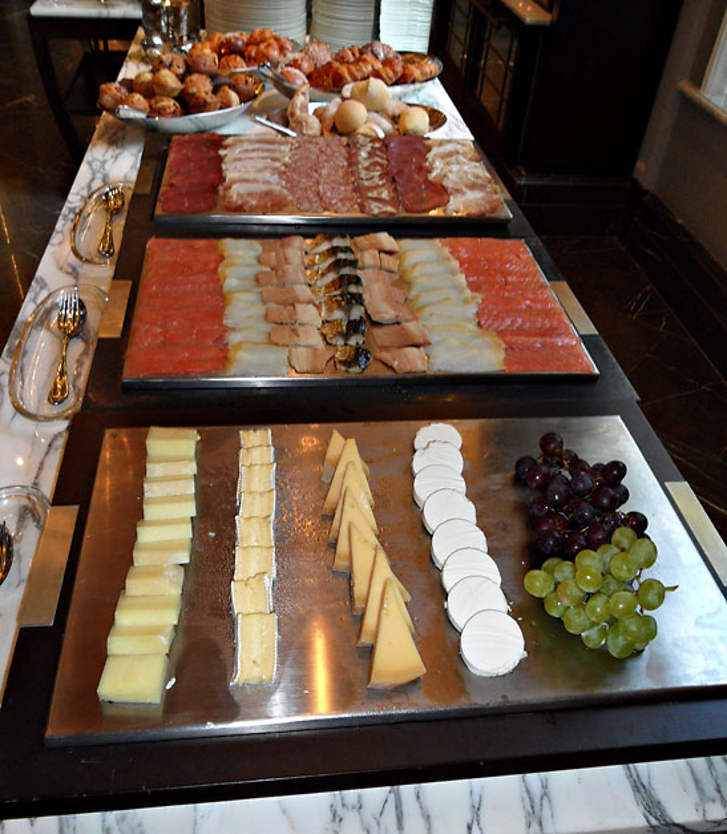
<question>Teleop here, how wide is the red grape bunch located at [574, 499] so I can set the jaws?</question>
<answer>roughly 0.11 metres</answer>
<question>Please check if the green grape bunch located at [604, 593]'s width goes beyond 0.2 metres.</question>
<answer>No.</answer>
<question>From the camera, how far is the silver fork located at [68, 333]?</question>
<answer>That's 1.30 metres.</answer>
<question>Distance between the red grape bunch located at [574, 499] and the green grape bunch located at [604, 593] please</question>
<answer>Estimated: 0.12 metres.</answer>
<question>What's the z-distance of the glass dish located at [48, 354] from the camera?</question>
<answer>Around 1.28 metres.</answer>
